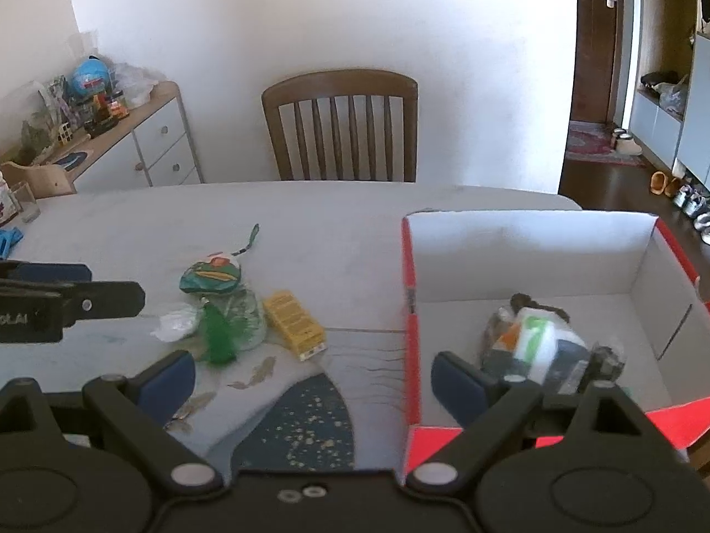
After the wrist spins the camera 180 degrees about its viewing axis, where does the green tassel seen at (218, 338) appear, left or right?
right

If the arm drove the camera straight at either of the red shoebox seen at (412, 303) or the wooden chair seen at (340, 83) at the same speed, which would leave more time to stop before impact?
the wooden chair

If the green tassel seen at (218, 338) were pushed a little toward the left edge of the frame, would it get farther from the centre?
yes

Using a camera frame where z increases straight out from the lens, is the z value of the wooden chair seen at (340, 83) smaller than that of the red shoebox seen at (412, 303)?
no

